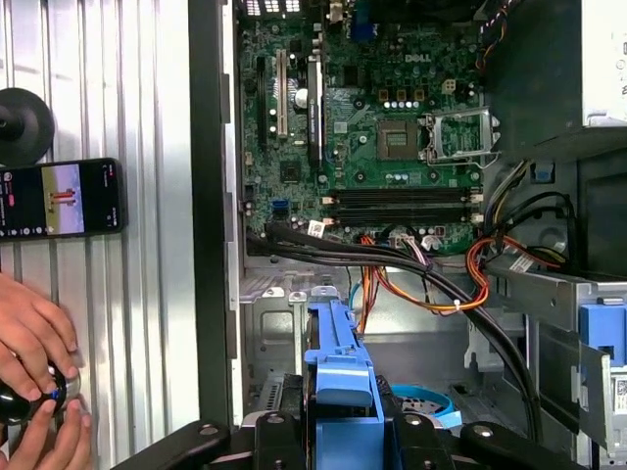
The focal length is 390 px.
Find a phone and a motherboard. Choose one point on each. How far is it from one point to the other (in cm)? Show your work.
Phone: at (60, 200), depth ≈ 40.6 cm
Motherboard: at (345, 95), depth ≈ 39.9 cm
Gap in the image plane ≈ 32.0 cm
Depth gap = 40.6 − 39.9 = 0.7 cm
Distance = √(gap in the image plane² + depth gap²) = √(32.0² + 0.7²) = 32.0 cm
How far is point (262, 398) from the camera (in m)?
0.373
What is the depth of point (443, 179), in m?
0.400
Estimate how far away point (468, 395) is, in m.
0.405
